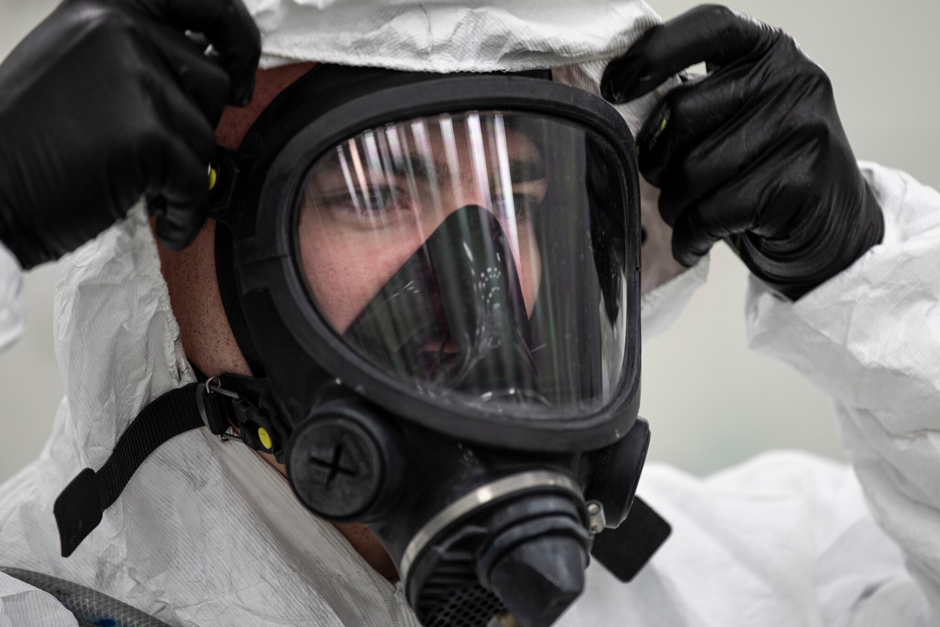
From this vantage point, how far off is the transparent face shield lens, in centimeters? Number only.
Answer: 50.9
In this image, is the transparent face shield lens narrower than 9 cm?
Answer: No.
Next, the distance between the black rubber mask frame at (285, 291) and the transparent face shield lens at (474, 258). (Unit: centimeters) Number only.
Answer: 8.0
